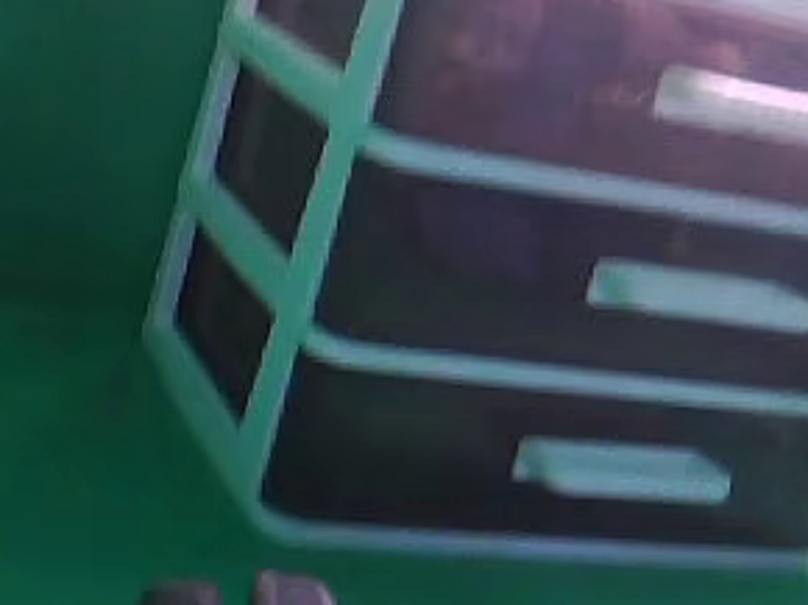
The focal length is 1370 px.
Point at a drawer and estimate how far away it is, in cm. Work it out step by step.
Pixel: (525, 48)
Endpoints: (685, 186), (725, 6)
Span in the image = √((725 − 685)² + (186 − 6)²) = 184 px
True span ≈ 7.8 cm
Distance = focal length × true span / span in the image = 1370 × 7.8 / 184 = 58.1 cm
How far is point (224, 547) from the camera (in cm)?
60.7
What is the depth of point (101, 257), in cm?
80.2
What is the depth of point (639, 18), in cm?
57.1
